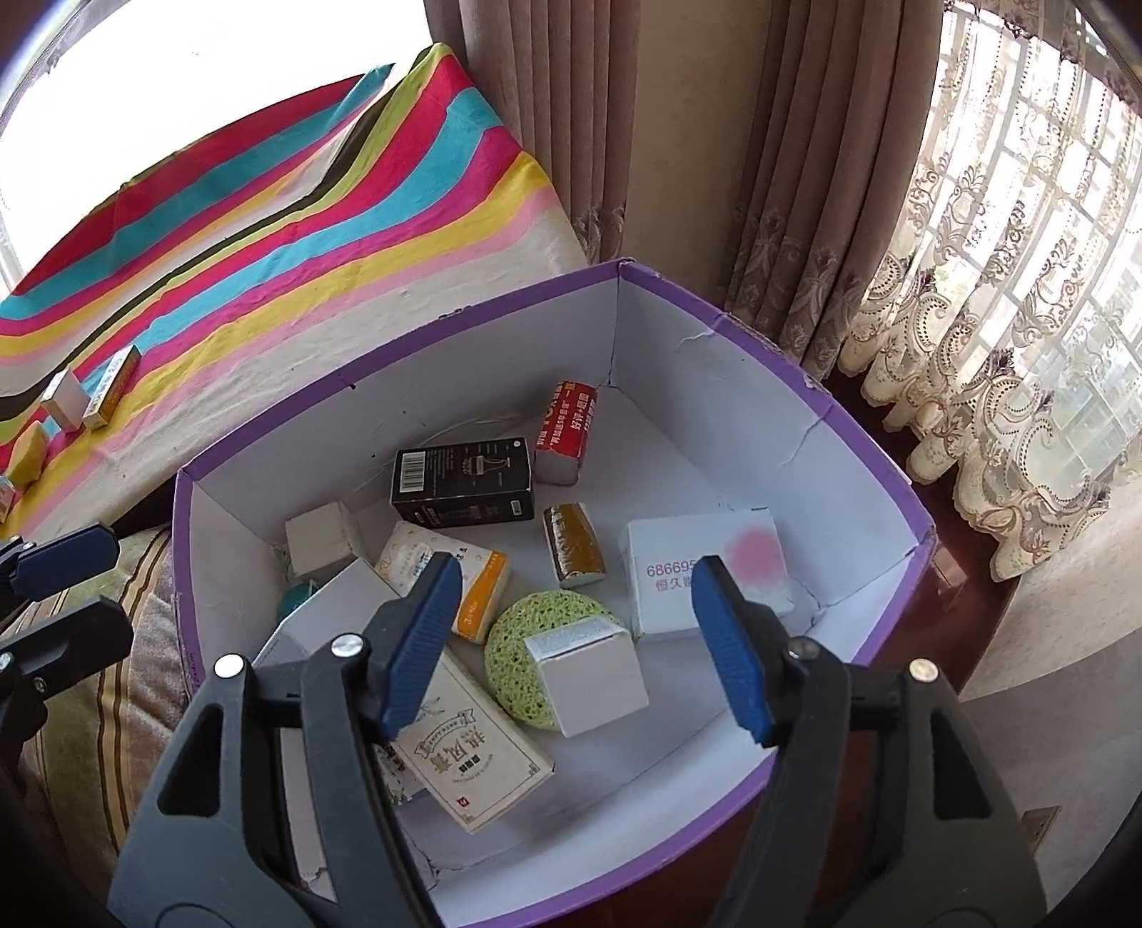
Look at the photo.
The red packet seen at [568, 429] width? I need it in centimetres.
I'd say 2.9cm.
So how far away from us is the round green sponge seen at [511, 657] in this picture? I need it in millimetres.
Close to 211mm.
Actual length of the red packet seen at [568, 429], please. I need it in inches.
It's 2.7in long.
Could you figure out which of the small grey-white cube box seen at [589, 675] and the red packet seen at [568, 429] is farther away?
The red packet is farther.
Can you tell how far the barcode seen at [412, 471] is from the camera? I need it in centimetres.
Maybe 24.9cm.
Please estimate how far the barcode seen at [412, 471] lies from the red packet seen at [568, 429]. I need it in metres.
Straight line: 0.099m.
